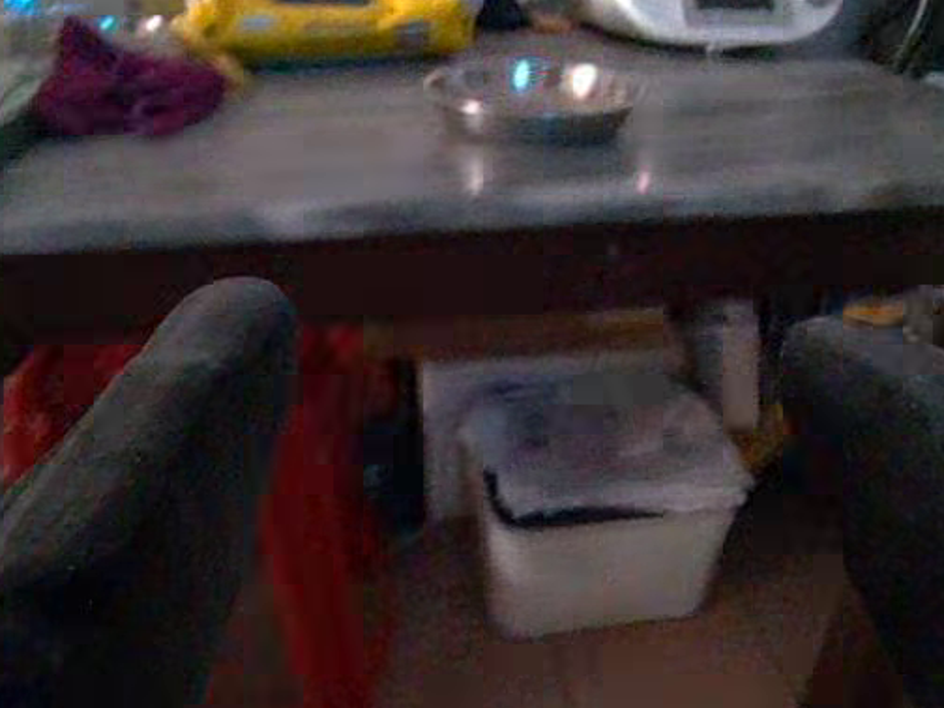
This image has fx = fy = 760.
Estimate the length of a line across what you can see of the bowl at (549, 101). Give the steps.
Actual size ≈ 13.6 cm
Edge pixels: (427, 95), (634, 106)
Size in pixels = √((634 − 427)² + (106 − 95)²) = 207 px
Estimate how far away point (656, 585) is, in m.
0.962
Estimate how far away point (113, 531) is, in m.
0.058
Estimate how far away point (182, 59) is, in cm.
55.2
